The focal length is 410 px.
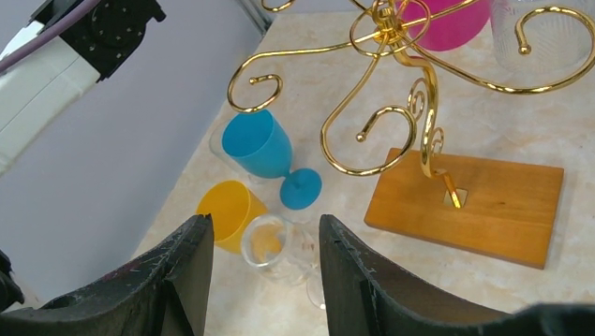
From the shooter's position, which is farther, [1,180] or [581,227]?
[1,180]

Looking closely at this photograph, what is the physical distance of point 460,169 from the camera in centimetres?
53.7

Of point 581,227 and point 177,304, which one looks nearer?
point 177,304

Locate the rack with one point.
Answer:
(424, 99)

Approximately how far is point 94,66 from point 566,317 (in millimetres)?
353

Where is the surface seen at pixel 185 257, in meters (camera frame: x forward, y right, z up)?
(0.100, -0.028, -0.023)

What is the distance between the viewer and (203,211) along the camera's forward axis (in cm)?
51.2

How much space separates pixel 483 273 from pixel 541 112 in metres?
0.231

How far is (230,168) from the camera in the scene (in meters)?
0.760

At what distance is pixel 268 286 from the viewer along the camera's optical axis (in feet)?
1.969

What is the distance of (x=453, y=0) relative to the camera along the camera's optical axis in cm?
36.1

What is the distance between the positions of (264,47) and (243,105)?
0.158 m

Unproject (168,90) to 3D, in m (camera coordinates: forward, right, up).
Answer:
(0.826, -0.269, 0.161)

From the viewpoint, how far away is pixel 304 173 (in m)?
0.671

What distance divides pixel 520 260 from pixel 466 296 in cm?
7.2

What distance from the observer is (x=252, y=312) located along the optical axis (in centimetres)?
59.1

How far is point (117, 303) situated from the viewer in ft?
0.227

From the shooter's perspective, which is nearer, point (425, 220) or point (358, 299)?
point (358, 299)
